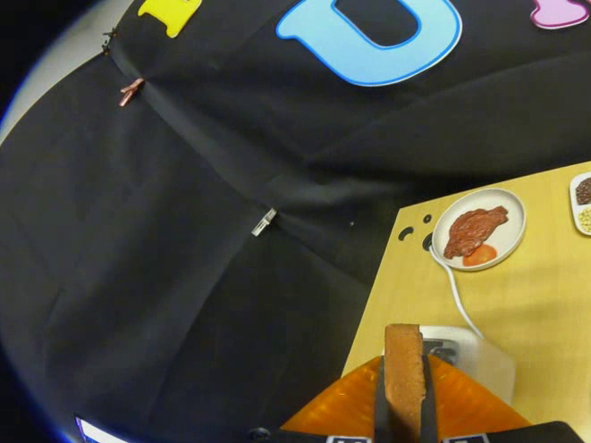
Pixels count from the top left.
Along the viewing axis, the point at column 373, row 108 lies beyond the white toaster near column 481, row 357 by 38.1 centimeters.
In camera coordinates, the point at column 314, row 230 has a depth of 99.0 centimeters.
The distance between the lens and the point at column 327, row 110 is 64.2 centimeters.
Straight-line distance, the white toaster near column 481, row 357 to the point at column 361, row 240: 80.4 centimeters.
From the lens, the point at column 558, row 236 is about 34.3 centimeters away.
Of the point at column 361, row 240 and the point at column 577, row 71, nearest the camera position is the point at column 577, row 71.
